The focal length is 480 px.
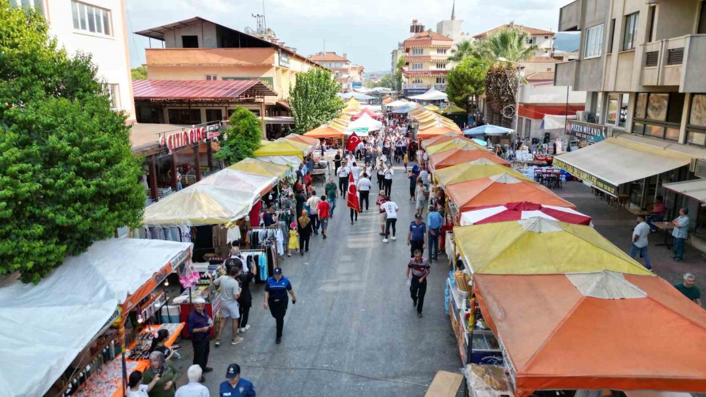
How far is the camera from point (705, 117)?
42.7 ft

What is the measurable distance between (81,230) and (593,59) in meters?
18.9

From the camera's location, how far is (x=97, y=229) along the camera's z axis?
23.1ft

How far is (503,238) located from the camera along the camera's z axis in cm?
739

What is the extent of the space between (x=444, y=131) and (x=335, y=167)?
5.81 m

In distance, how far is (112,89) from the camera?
1878 centimetres

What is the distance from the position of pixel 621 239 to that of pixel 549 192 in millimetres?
5152

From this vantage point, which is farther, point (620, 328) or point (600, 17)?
point (600, 17)

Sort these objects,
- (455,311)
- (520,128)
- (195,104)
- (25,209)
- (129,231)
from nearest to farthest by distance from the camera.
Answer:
(25,209) < (455,311) < (129,231) < (195,104) < (520,128)

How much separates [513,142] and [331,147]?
11409 mm

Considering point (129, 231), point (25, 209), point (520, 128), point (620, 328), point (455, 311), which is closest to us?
point (620, 328)

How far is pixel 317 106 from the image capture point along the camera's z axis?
31.7 meters

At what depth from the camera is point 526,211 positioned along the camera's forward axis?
31.0 ft

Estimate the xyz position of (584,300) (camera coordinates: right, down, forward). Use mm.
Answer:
(2579, 1134, 5383)

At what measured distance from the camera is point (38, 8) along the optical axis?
8.51m

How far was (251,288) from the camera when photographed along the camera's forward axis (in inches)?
437

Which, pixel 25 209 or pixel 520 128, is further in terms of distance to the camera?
pixel 520 128

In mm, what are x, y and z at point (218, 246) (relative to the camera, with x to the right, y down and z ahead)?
(-3233, 1156, 11609)

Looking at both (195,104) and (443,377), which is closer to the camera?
(443,377)

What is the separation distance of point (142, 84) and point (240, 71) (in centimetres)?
1001

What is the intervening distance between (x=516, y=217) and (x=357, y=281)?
3.99 m

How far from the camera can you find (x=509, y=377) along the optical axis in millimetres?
6395

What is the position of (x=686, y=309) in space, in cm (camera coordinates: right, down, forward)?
(377, 126, 546)
